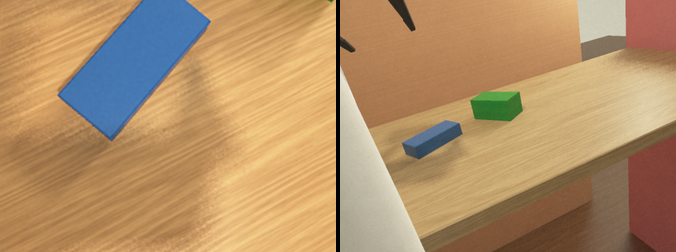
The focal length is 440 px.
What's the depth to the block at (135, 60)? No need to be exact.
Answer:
30 centimeters.
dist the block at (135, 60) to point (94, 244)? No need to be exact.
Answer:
13 centimeters.
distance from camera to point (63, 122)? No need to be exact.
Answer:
32 centimeters.
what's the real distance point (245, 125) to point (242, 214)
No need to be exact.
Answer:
7 centimeters.
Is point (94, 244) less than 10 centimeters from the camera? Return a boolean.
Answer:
False
